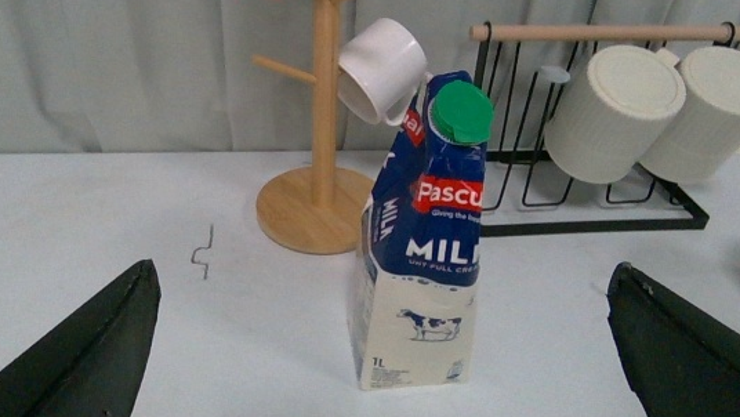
### Longest visible extent of the small white mug at x=621, y=101?
1. 128 mm
2. 233 mm
1

### Before I do anything, I need to know how wide the small white mug at x=621, y=101 is.
1. 76 mm
2. 306 mm
3. 192 mm
4. 121 mm
1

### From the camera, how far is the milk carton?
1. 623 mm
2. 880 mm
3. 441 mm
4. 312 mm
4

### I'm trying to tell which is farther from the camera, the small white mug at x=621, y=101 or the wooden mug tree.
1. the wooden mug tree
2. the small white mug
1

